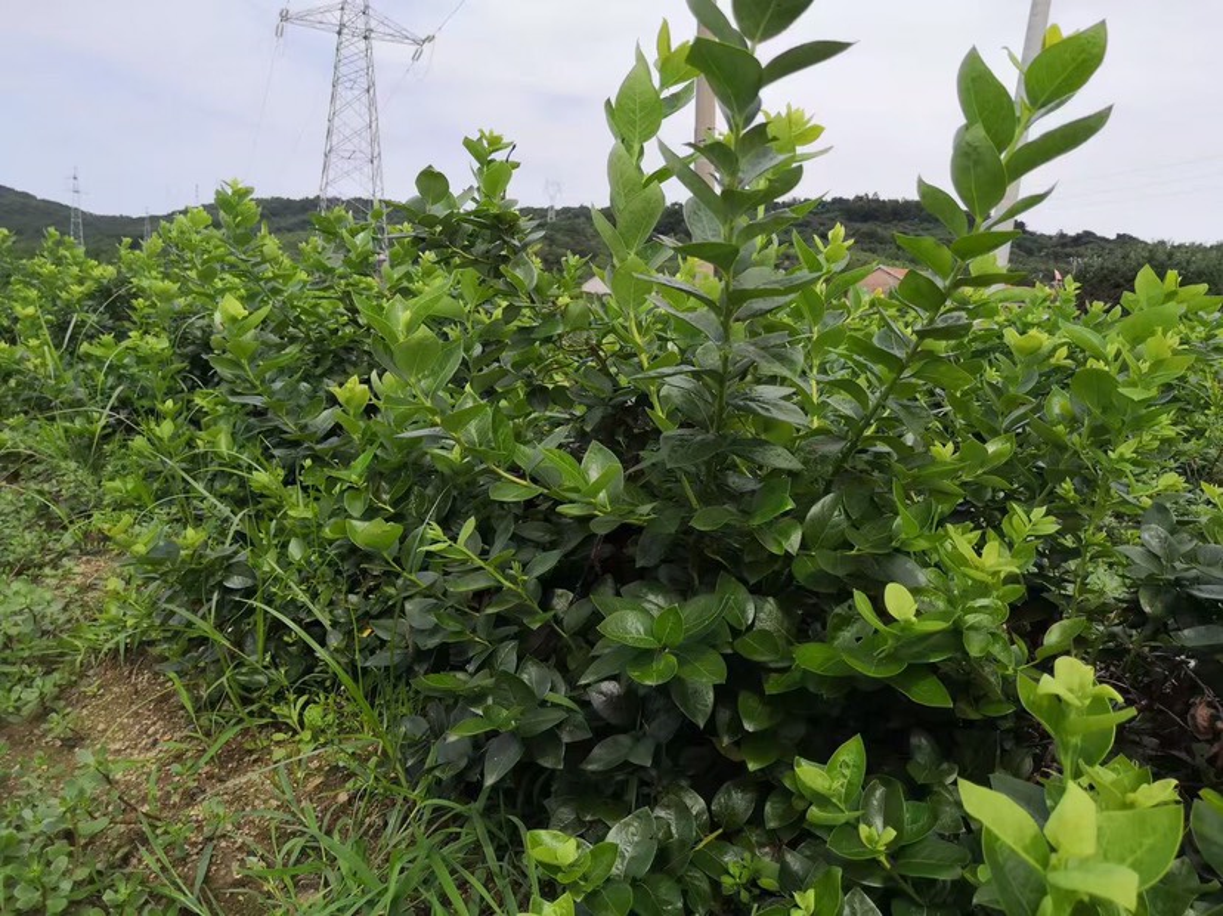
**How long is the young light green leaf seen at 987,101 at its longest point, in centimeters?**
Approx. 6.6 centimeters.

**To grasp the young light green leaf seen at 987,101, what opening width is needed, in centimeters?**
Approx. 3.2 centimeters.

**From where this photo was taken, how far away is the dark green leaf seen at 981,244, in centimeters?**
Approx. 64.0 centimeters.

